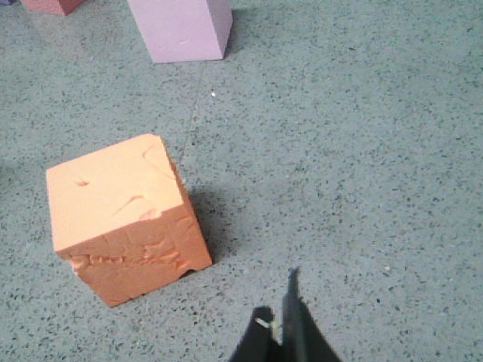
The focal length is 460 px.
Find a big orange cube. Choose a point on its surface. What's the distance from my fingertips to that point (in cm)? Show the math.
Where the fingertips would meet: pixel (284, 340), depth ≈ 11.7 cm
Big orange cube: pixel (127, 230), depth ≈ 22.3 cm
Ahead = object depth - fingertip depth = 22.3 - 11.7 = 10.6 cm
Right of the fingertips ≈ -7.3 cm
Down from the fingertips ≈ -2.4 cm
Distance = √(ahead² + right² + down²) = √(10.6² + (-7.3)² + (-2.4)²) = 13.1 cm
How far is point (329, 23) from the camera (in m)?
0.406
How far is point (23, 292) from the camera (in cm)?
27.8
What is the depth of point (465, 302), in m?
0.237
